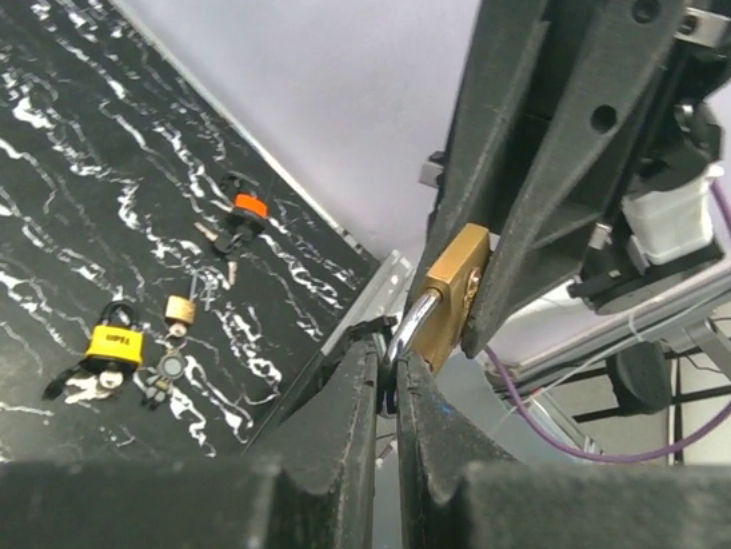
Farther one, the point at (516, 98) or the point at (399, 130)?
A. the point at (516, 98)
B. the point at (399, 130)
B
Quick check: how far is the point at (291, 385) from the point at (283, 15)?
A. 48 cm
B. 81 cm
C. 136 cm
A
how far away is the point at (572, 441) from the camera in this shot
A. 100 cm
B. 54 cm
A
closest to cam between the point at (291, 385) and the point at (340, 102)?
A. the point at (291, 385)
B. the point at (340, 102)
A
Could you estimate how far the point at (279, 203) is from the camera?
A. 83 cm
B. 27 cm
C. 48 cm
A
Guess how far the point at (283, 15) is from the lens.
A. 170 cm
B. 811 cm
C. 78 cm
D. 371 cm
C
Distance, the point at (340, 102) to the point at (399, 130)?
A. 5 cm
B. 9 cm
B
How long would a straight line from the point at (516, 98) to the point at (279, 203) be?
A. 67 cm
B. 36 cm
A
